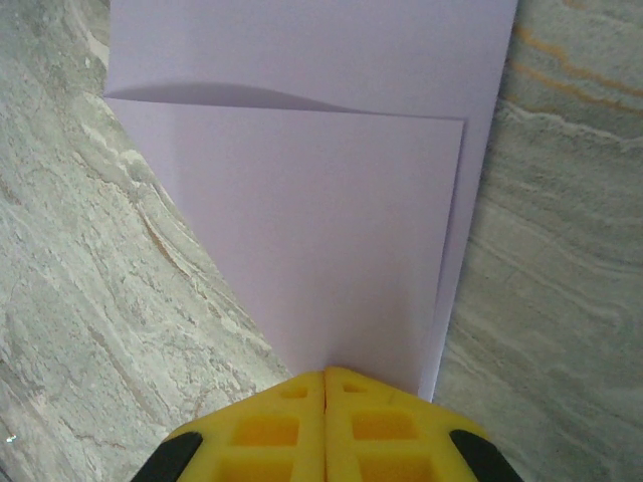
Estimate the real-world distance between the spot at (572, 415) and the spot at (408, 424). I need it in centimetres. 2.9 cm.
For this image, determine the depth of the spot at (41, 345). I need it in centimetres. 17.0 cm.
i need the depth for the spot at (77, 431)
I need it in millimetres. 168 mm.
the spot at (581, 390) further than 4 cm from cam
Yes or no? Yes.
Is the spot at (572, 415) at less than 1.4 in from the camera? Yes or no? No.
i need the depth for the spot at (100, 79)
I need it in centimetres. 11.5 cm.
